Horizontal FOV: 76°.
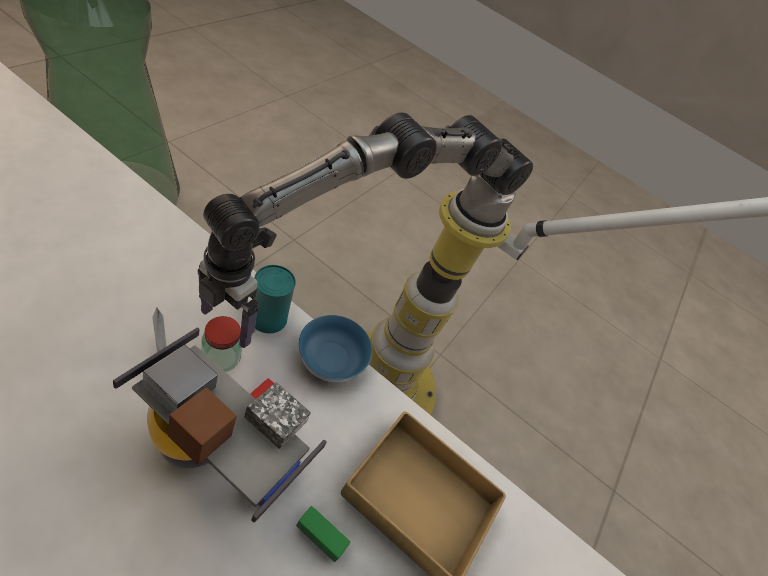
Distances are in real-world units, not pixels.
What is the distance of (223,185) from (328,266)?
62.9cm

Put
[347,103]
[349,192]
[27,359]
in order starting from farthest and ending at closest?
1. [347,103]
2. [349,192]
3. [27,359]

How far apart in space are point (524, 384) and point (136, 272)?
1.54 meters

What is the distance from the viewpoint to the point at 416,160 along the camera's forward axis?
74.0 cm

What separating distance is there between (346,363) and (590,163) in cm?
295.7

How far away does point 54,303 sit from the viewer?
871 mm

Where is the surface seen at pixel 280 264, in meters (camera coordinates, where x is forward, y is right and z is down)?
(2.041, -0.429, -0.097)

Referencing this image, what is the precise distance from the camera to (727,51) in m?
3.84

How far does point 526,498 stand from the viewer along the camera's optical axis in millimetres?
890

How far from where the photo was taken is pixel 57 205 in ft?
3.29

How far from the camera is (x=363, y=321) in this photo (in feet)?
6.49

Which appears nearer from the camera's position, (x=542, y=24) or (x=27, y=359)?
(x=27, y=359)

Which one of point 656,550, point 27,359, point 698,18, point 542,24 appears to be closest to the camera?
point 27,359

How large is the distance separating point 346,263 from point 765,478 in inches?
77.59

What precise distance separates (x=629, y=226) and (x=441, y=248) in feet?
1.37

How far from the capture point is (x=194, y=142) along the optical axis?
7.739ft

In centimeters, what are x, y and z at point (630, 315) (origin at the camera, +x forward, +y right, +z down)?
(245.8, 123.0, 13.7)

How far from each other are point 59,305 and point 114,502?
0.37 metres

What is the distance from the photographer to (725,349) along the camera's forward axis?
2499 millimetres

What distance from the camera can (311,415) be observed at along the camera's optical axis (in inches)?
34.43

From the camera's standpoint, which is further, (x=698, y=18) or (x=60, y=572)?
(x=698, y=18)

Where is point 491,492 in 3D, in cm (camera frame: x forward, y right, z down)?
(84.2, 18.4, 34.9)

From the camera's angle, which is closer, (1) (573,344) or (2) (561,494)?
(2) (561,494)
